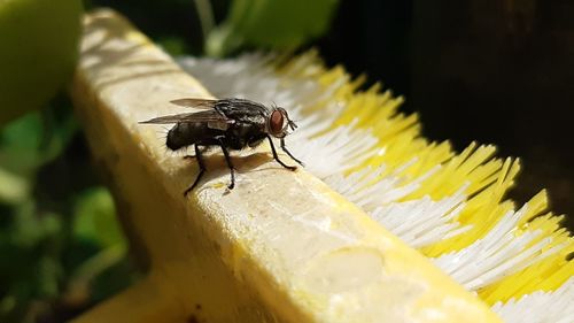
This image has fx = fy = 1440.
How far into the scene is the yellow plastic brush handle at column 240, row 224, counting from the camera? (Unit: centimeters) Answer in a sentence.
The distance from the camera to the yellow plastic brush handle at column 240, row 224 is 10.4 cm.
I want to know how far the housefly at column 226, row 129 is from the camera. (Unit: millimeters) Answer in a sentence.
In camera coordinates, the housefly at column 226, row 129 has a depth of 116 mm.
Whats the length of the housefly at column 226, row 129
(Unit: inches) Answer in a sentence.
The longest visible dimension of the housefly at column 226, row 129 is 0.5 in.
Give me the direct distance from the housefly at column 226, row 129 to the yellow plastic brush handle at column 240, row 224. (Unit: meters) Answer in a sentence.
In the real scene, the housefly at column 226, row 129 and the yellow plastic brush handle at column 240, row 224 are separated by 0.014 m, point to point.
